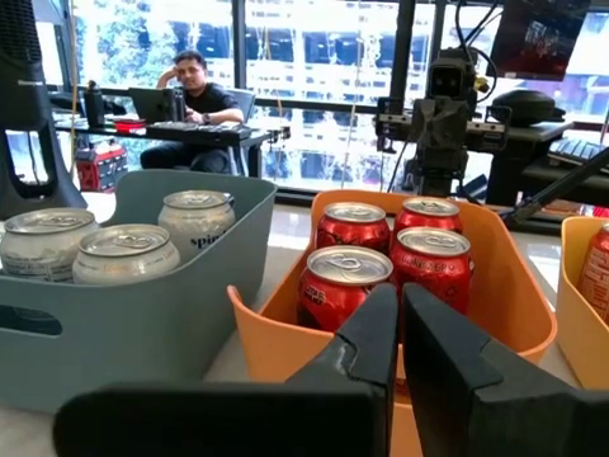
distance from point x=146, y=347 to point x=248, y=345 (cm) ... 6.8
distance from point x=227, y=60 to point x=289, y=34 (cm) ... 45.4
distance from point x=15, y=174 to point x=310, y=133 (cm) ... 177.7
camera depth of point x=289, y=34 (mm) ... 2634
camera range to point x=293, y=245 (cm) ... 60.0
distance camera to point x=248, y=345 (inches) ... 10.1
